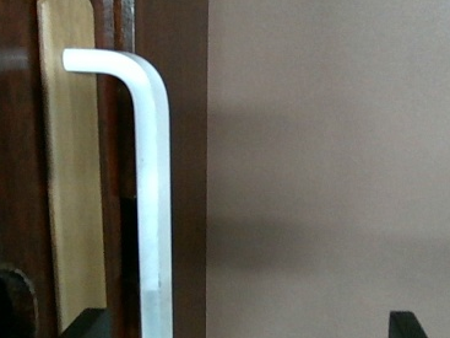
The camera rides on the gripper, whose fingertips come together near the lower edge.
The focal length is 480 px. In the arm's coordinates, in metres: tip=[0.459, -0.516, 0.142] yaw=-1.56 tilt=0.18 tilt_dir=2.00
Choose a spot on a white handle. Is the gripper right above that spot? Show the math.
White handle: pixel (131, 69)
Going straight down, the gripper lands at: (301, 211)
Error right in the image ≈ -0.035 m
Error up in the image ≈ 0.091 m
Image right, in the arm's axes = (cos(yaw), sin(yaw)) = (cos(-1.56), sin(-1.56)) = (0.011, -1.000)
Image up, in the arm's axes = (-sin(yaw), cos(yaw)) = (1.000, 0.011)
Move = error right × image right + error up × image up = -0.035 × (0.011, -1.000) + 0.091 × (1.000, 0.011) = (0.091, 0.036) m
Goal = tip + move = (0.459, -0.516) + (0.091, 0.036) = (0.550, -0.480) m
Length of the move = √(0.091² + 0.036²) = 0.098 m
Lined up (within 0.02 m)? 0.098 ≥ 0.02, so no
